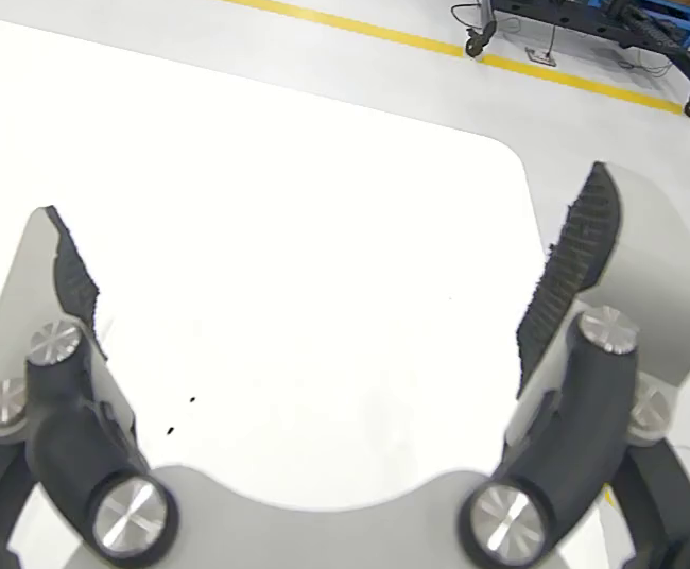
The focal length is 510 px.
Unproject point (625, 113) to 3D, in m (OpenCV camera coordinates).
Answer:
(1.092, -0.653, 1.921)

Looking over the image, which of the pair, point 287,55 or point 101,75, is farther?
point 287,55

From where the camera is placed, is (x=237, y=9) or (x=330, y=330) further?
(x=237, y=9)

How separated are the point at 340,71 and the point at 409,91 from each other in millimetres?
249

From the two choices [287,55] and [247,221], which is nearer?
[247,221]

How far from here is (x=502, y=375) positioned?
12.62 inches

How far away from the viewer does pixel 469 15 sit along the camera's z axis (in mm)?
2136

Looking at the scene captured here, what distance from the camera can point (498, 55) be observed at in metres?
1.963

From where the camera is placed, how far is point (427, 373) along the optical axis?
0.307 metres

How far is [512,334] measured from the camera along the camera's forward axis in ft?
1.108

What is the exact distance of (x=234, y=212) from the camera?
330 millimetres

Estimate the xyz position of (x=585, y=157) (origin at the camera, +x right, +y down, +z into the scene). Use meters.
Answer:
(0.807, -0.419, 1.684)

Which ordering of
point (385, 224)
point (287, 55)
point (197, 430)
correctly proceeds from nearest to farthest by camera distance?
1. point (197, 430)
2. point (385, 224)
3. point (287, 55)

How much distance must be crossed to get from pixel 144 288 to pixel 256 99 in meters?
0.195

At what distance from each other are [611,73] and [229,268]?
233.1 centimetres

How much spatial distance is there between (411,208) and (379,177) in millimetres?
35

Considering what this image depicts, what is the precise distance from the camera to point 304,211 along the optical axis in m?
0.346

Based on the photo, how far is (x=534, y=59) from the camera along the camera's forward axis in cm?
200.8

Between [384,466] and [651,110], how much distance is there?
7.274ft

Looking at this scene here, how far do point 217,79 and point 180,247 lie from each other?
178 millimetres

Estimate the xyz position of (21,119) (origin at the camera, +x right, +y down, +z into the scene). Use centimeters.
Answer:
(-22.8, -11.4, 32.5)

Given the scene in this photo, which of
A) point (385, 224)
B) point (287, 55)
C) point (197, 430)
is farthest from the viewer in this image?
point (287, 55)

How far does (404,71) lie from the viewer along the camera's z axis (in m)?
1.752
